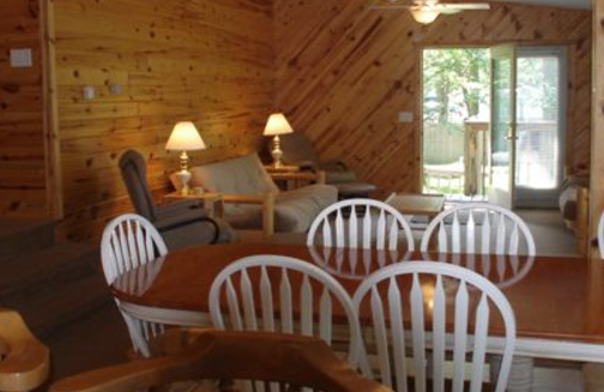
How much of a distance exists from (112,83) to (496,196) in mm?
5157

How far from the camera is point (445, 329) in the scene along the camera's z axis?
2110 mm

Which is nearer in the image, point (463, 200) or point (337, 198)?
point (337, 198)

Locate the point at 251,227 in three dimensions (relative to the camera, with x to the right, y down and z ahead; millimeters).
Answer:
(-441, 267, 6259)

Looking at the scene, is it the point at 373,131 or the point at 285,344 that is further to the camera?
the point at 373,131

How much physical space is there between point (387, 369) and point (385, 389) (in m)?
1.20

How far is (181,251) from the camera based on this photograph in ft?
10.3

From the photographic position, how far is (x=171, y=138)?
232 inches

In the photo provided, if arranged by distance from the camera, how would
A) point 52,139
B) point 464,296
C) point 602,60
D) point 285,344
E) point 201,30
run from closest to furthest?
1. point 285,344
2. point 464,296
3. point 602,60
4. point 52,139
5. point 201,30

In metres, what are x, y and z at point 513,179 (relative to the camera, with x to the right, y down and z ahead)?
(2.44, -0.20, 8.49)

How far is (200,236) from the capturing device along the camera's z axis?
5.21m

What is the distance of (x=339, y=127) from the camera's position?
355 inches

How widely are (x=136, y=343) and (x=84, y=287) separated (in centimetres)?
201

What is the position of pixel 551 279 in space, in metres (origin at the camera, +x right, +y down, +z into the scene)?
(0.88, 0.29, 2.62)

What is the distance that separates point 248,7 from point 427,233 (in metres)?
5.73

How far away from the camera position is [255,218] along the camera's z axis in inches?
246

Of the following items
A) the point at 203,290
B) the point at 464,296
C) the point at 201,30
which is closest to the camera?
the point at 464,296

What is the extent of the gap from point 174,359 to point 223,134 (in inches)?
260

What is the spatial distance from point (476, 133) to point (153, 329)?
27.6ft

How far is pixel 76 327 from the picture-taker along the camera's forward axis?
13.8 ft

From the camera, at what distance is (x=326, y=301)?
6.93 feet

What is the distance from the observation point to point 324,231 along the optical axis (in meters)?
3.29

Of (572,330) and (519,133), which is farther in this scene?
(519,133)
